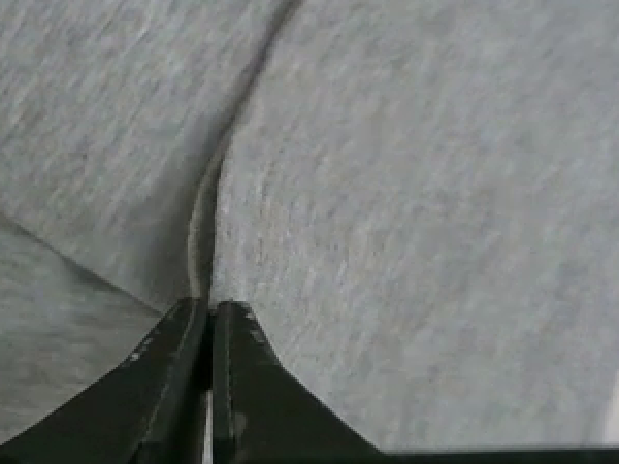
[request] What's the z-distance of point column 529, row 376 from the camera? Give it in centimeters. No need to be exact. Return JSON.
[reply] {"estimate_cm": 22}
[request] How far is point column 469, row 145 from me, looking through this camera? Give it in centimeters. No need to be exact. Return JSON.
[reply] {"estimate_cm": 21}
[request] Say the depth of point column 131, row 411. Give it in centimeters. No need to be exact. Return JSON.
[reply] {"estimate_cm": 9}
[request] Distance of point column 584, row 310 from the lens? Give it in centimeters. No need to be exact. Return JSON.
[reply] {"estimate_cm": 23}
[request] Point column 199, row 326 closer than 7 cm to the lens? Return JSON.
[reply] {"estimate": false}
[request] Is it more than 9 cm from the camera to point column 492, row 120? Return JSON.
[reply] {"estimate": true}
